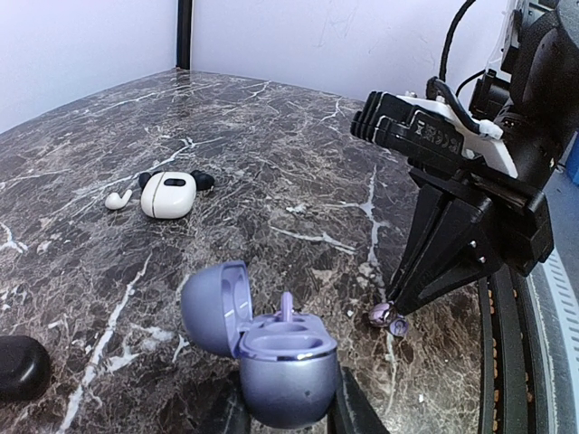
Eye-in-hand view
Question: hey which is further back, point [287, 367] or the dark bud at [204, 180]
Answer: dark bud at [204, 180]

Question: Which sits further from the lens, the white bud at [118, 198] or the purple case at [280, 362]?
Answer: white bud

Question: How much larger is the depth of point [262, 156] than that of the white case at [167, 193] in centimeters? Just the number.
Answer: 11.6

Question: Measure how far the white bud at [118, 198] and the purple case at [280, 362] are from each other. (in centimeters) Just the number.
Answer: 23.3

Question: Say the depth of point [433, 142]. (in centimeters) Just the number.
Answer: 12.4

